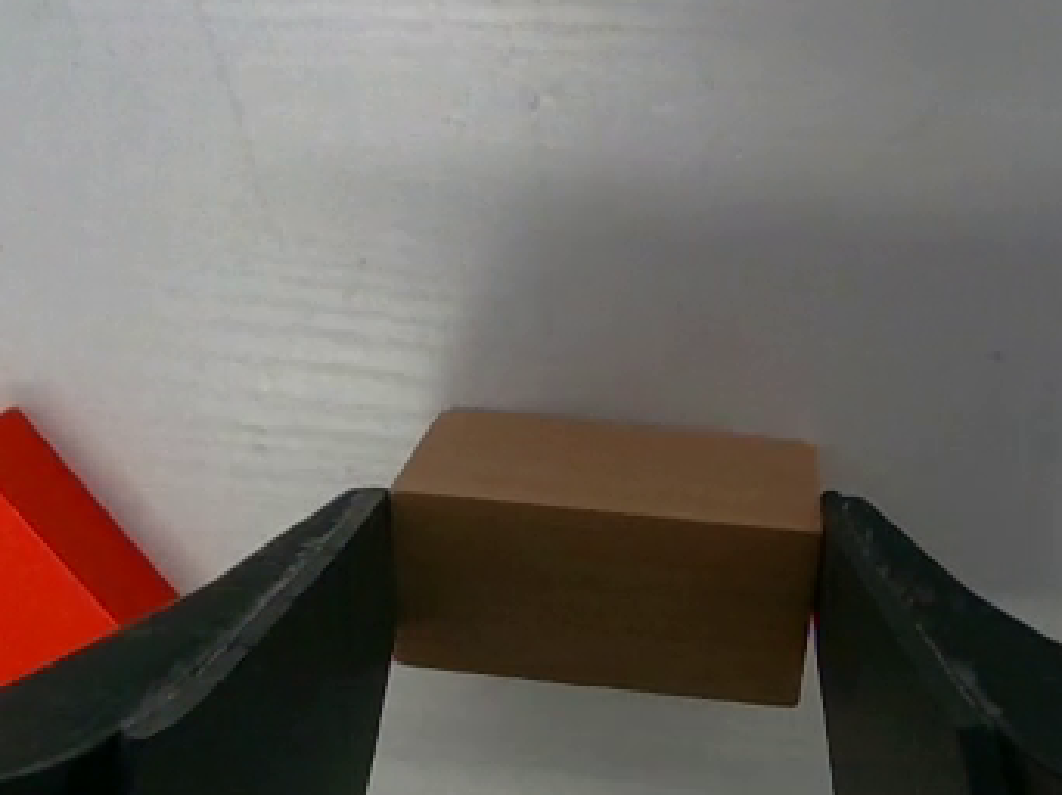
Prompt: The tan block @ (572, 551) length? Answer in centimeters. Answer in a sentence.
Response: At full length, the tan block @ (572, 551) measures close to 4.8 cm.

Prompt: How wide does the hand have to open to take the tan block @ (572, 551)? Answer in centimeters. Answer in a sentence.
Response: Width-wise, the tan block @ (572, 551) comes in at 3.2 cm.

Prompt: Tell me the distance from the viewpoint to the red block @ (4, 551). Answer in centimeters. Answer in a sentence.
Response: From the lens, the red block @ (4, 551) is about 16.1 cm away.

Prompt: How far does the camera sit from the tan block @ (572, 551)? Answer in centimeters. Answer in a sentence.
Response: The depth of the tan block @ (572, 551) is 13.9 cm.

